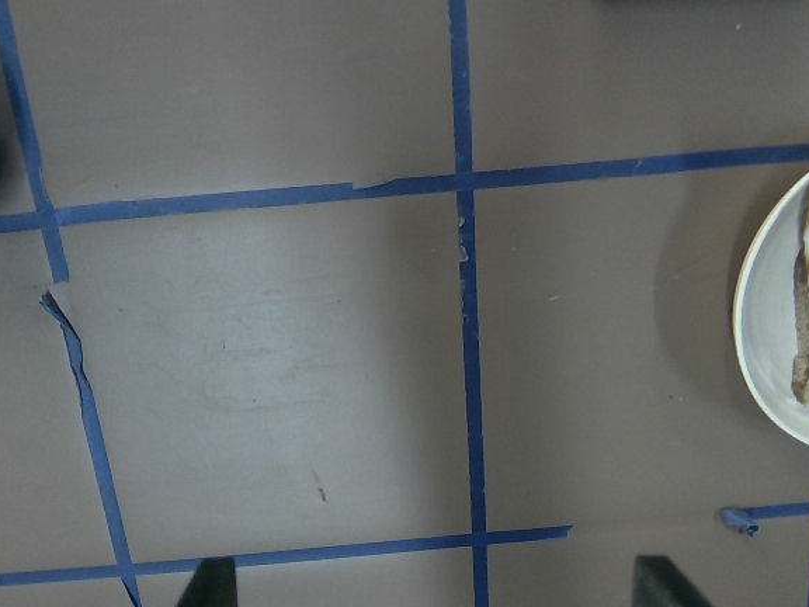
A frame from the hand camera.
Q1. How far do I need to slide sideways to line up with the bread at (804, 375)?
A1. Right 24.8 centimetres

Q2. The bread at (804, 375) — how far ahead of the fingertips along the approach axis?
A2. About 23.8 centimetres

